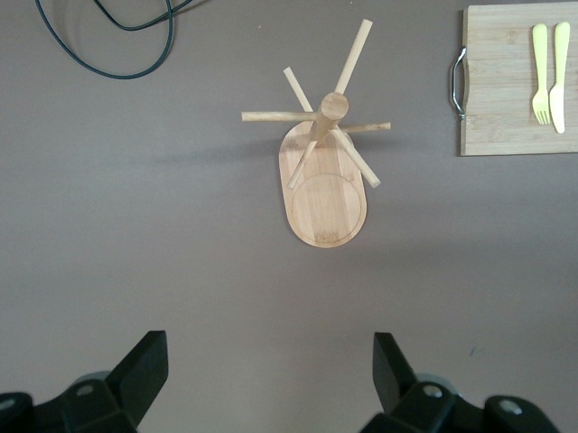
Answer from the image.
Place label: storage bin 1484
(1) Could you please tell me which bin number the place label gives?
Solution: Bin 1484
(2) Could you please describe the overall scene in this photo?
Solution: The photo looks down on a plain grey surface with a wooden stand that has several pegs, and a wooden board with a fork and knife on it at the upper right. A dark cable curves across the upper left corner. Two black gripper fingers reach in from the bottom edge.
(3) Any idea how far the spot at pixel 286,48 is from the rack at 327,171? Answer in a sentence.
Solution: The direct distance between the spot at pixel 286,48 and the rack at 327,171 works out to 21.6cm.
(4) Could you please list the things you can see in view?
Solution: There is a wooden peg stand, a wooden board with a metal handle, a fork, a knife, a dark cable and two black gripper fingers.
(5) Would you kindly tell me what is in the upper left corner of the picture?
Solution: It is a dark, curved cable.
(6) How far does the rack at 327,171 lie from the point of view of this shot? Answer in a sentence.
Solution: The estimated depth of the rack at 327,171 from the camera is 59.3cm.
